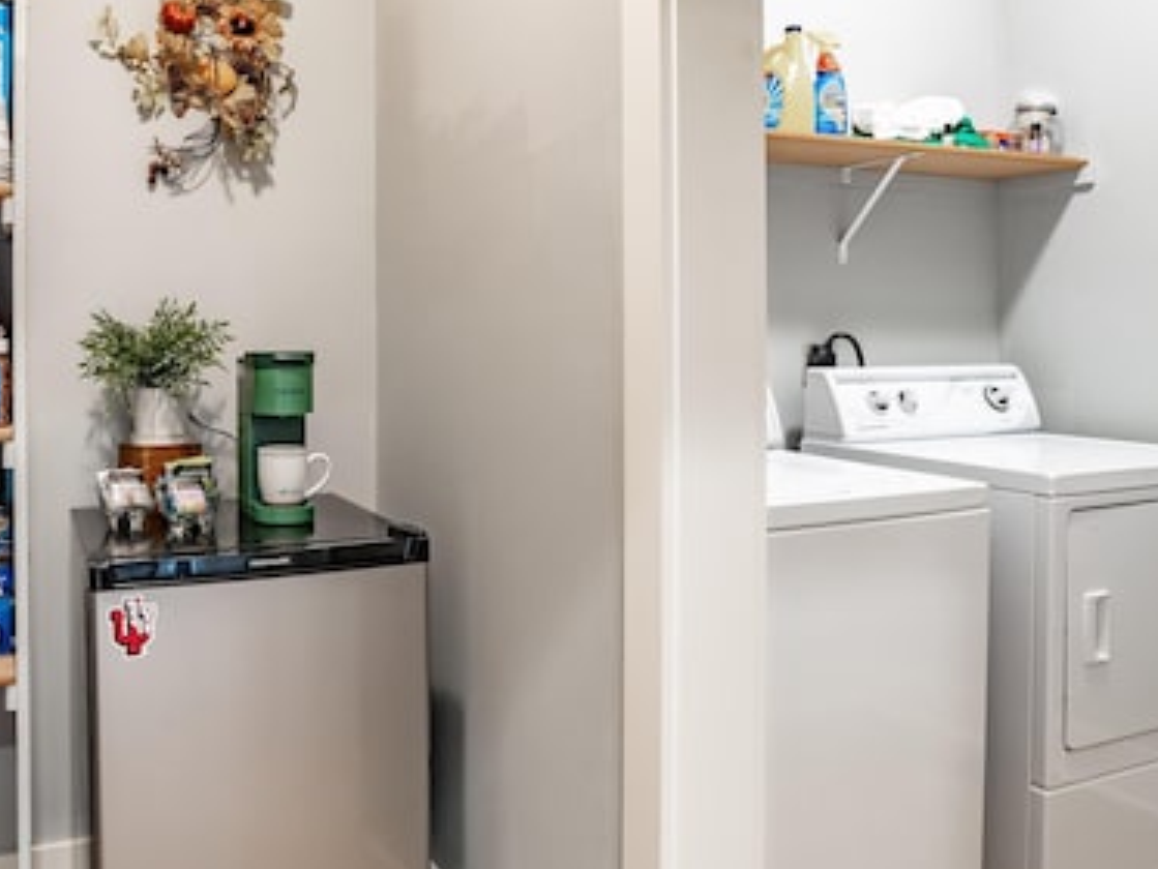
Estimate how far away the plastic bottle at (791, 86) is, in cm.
249.2
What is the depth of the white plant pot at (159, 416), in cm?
207.8
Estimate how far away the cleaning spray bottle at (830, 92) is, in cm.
254.3
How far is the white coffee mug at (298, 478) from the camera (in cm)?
192.7
